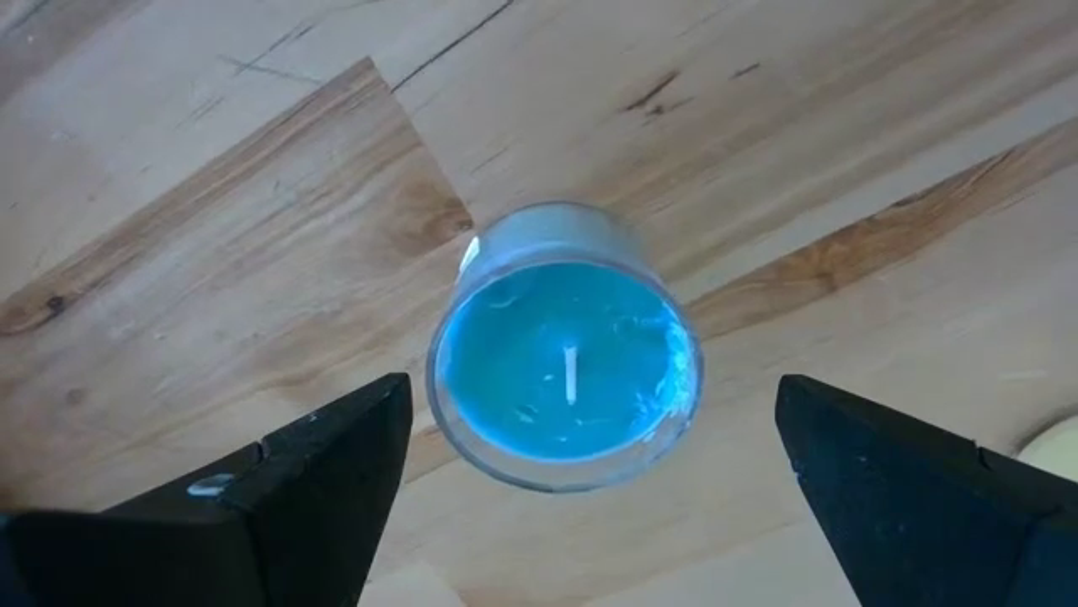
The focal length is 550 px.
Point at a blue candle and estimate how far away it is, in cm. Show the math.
Position in the image: (566, 363)
Opposite edges: (455, 402), (678, 319)
Span in pixels = √((678 - 455)² + (402 - 319)²) = 238 px
True span ≈ 4.6 cm
Distance = focal length × true span / span in pixels = 550 × 4.6 / 238 = 10.6 cm
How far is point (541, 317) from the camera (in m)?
0.103
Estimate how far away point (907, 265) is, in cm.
13.7
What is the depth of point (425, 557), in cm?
17.9
